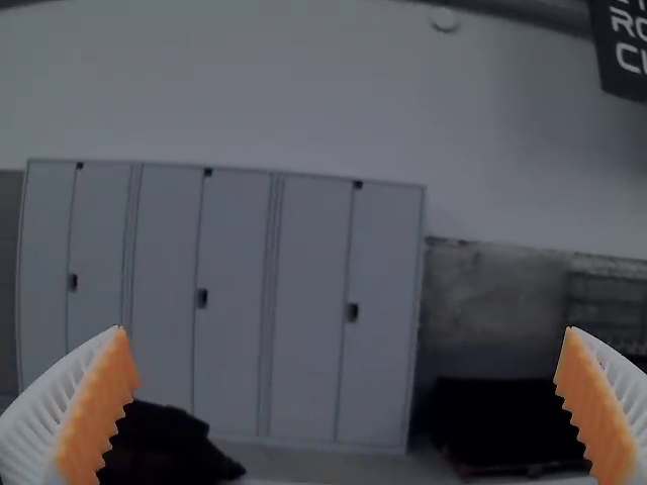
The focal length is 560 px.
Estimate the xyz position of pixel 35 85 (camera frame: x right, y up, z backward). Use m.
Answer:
(-2.500, 1.319, -3.510)

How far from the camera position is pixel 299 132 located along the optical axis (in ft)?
12.323

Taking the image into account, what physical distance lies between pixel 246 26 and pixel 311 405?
8.910ft

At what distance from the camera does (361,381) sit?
3597mm

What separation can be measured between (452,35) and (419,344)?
7.725 feet

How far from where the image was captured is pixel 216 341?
3.527 metres

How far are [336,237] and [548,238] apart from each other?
168.0 cm

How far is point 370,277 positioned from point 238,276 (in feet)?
2.806

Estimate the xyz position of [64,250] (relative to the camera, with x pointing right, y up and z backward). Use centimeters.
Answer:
(-202.7, 1.7, -342.9)

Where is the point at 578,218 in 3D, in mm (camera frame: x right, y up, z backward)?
(1796, 268, -4103)

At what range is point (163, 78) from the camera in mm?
3646

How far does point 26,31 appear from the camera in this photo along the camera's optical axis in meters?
3.455

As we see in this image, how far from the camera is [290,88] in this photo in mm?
3739

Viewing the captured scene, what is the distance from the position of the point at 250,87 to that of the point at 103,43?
1.279 meters

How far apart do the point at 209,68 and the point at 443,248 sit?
214.3 centimetres

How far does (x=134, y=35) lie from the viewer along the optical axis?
11.872ft

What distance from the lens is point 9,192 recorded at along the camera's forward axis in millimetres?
3381

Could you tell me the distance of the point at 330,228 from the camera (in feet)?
11.757
